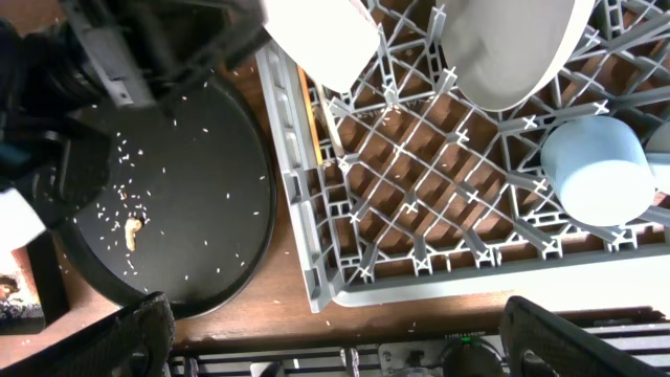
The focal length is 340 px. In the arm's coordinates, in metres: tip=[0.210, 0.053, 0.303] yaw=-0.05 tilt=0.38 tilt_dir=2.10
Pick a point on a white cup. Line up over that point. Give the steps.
White cup: at (594, 161)
Going straight down, the gripper lands at: (390, 190)
Gap right in the image ≈ 0.159 m
Gap up in the image ≈ 0.039 m
Image right, in the arm's axes = (cos(yaw), sin(yaw)) = (cos(-0.05), sin(-0.05)) = (0.999, -0.050)
Image up, in the arm's axes = (-sin(yaw), cos(yaw)) = (0.050, 0.999)
Move = gap right × image right + gap up × image up = 0.159 × (0.999, -0.050) + 0.039 × (0.050, 0.999) = (0.161, 0.031) m
Target = tip + move = (0.210, 0.053) + (0.161, 0.031) = (0.371, 0.084) m
Length of the move = √(0.161² + 0.031²) = 0.164 m
Lined up before moving (within 0.02 m)? 0.164 ≥ 0.02, so no
